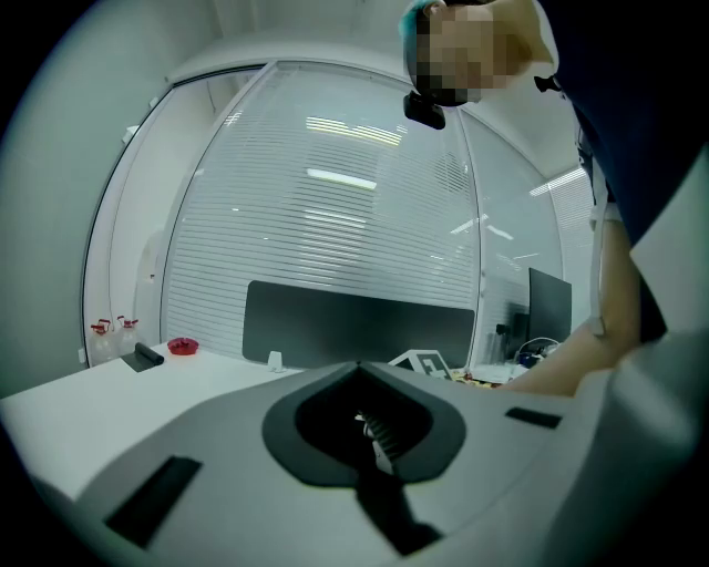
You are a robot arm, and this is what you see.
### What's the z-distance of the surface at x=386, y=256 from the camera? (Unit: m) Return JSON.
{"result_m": 0.553}

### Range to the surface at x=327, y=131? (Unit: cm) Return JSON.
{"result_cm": 54.2}

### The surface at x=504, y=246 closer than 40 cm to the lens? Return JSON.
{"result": false}

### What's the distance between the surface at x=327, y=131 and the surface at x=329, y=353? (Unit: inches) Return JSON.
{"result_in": 33.1}

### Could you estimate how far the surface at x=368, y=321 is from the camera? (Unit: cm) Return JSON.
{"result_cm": 48.6}

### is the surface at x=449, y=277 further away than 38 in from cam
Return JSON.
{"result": false}

